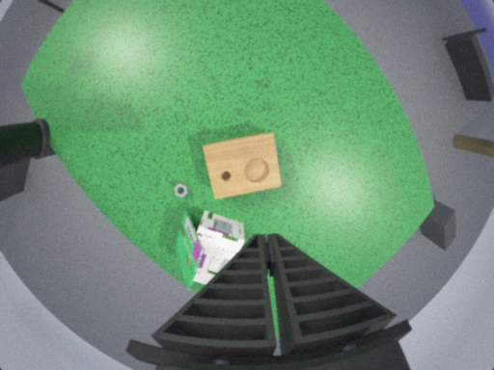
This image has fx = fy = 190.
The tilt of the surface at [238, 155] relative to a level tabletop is 0°.
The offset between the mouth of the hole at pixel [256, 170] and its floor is 0.7 centimeters.
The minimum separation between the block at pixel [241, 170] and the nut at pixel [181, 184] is 4.5 centimeters.
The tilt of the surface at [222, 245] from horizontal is 0°.
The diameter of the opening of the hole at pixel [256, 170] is 3.3 centimeters.
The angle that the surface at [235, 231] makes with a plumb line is 0°.
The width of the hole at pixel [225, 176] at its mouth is 1.4 centimeters.
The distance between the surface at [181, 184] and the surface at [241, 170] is 9.9 centimeters.
